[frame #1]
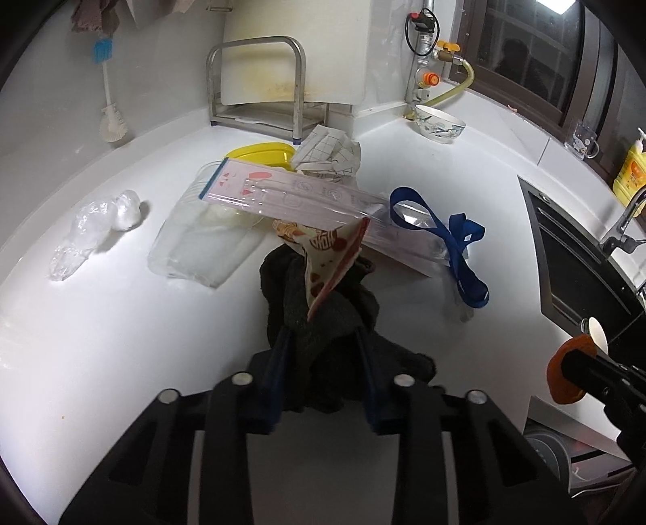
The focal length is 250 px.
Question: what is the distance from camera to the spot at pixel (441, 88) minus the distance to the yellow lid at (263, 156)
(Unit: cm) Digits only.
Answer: 25.8

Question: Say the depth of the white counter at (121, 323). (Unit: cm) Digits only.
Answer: 13.8

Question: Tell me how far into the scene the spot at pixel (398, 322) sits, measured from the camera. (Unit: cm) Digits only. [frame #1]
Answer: 16.6

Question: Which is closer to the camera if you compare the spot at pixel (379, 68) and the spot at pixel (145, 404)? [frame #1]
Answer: spot at pixel (145, 404)

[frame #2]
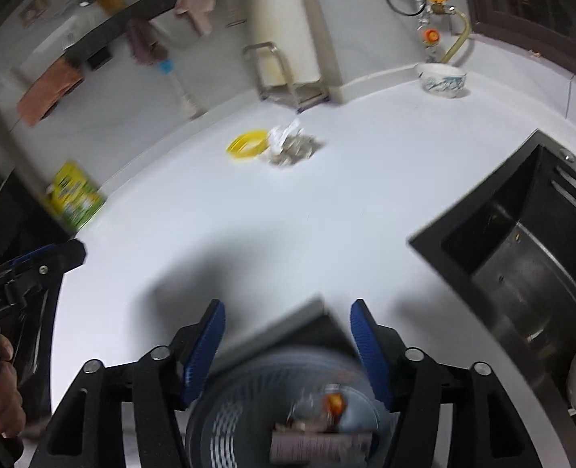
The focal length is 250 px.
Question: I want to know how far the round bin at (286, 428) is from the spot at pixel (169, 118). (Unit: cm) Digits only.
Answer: 76.2

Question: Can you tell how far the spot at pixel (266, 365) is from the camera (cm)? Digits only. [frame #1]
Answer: 8.9

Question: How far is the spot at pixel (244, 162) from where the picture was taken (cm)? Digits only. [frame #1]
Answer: 16.9

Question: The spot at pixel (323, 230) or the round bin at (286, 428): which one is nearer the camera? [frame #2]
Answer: spot at pixel (323, 230)

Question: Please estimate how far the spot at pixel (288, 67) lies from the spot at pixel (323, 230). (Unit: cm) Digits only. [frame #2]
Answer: 36.0

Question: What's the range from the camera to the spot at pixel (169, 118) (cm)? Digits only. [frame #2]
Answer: 56.0

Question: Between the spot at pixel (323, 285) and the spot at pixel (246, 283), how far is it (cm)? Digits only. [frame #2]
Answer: 7.8

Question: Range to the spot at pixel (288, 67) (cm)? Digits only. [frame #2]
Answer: 41.0

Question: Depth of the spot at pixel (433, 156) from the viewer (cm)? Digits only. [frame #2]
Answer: 28.4

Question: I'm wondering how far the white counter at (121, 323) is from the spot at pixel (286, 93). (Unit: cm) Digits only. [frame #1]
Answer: 34.4

